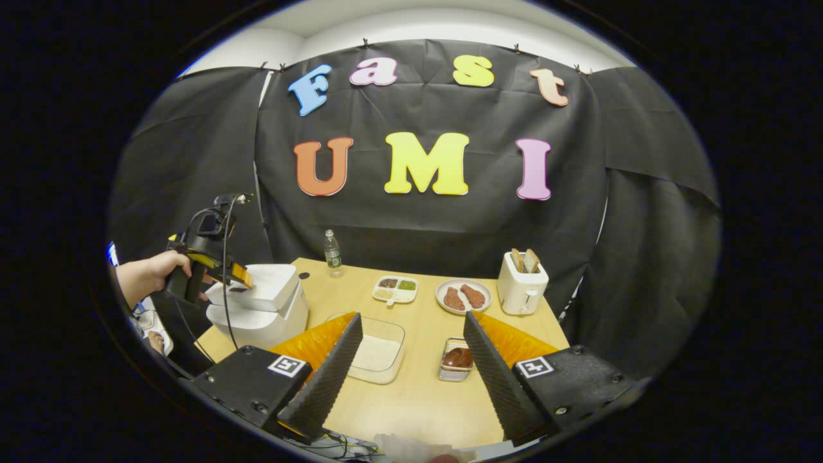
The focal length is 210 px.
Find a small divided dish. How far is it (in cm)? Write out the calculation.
Location: (395, 288)
Endpoints: (373, 288), (416, 293)
Size in pixels = √((416 - 373)² + (293 - 288)²) = 43 px
Real size ≈ 16.2 cm
Distance from the camera = focal length × real size / size in pixels = 210 × 16.2 / 43 = 79.1 cm
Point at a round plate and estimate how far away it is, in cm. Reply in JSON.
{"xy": [458, 281], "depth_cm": 78.6}
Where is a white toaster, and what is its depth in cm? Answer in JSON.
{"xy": [521, 287], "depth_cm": 54.3}
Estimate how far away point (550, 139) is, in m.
0.71
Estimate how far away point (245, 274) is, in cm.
34.4
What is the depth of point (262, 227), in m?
0.84
